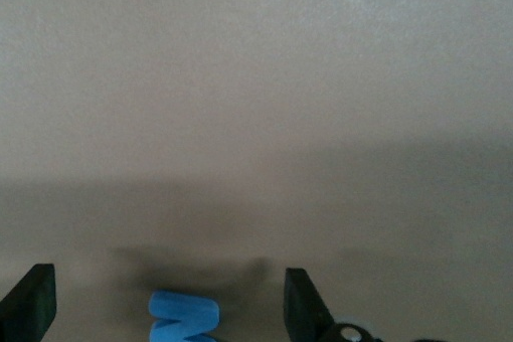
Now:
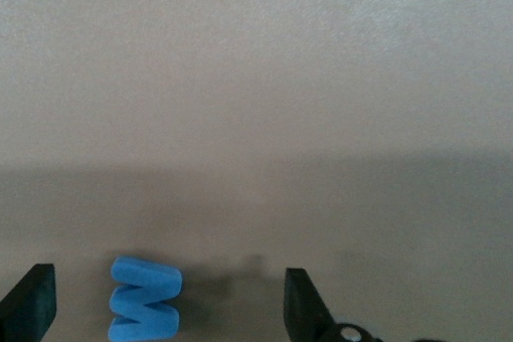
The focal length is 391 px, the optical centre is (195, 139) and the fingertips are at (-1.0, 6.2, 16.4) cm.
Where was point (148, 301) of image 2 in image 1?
[187, 335]
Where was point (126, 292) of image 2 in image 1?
[164, 326]
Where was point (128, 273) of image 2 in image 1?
[165, 307]
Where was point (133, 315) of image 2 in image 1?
out of view
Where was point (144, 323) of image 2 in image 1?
out of view
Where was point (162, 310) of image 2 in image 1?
out of view
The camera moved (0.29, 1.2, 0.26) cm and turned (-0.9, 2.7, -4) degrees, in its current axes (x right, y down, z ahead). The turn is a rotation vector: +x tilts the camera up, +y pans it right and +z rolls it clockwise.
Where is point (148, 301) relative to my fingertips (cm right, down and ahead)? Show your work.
Same point in image 1: (187, 335)
Lens distortion: small
Without the rotation = (187, 335) rotated by (0.9, -2.7, 4) degrees = (155, 326)
Parallax in y = 326 − 301 = 25 px
Pixels from centre = 326 − 139 = 187 px
Depth = (focal length × move down − pixels from centre × move ahead) / parallax = (391 × 1.2 − 187 × 0.26) / 25 = (469.2 − 48.62) / 25 = 420.58 / 25 = 16.8 cm
Right of the camera = (x − centre x) × depth / focal length = (148 − 195) × 16.8 / 391 = -2.0 cm
Down from the camera = (y − centre y) × depth / focal length = (301 − 139) × 16.8 / 391 = 7.0 cm
Offset = (right, down, depth) − fingertips = (-2.0, 7.0, 16.8) − (-1.0, 6.2, 16.4) = (-1.0, 0.8, 0.4) cm
Between the fingers? yes
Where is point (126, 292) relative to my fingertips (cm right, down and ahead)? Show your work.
Same point in image 1: (164, 326)
Lens distortion: small
Without the rotation = (164, 326) rotated by (0.9, -2.7, 4) degrees = (133, 316)
Parallax in y = 316 − 292 = 24 px
Pixels from centre = 316 − 139 = 177 px
Depth = (focal length × move down − pixels from centre × move ahead) / parallax = (391 × 1.2 − 177 × 0.26) / 24 = (469.2 − 46.02) / 24 = 423.18 / 24 = 17.6 cm
Right of the camera = (x − centre x) × depth / focal length = (126 − 195) × 17.6 / 391 = -3.1 cm
Down from the camera = (y − centre y) × depth / focal length = (292 − 139) × 17.6 / 391 = 6.9 cm
Offset = (right, down, depth) − fingertips = (-3.1, 6.9, 17.6) − (-1.0, 6.2, 16.4) = (-2.1, 0.7, 1.2) cm
Between the fingers? maybe
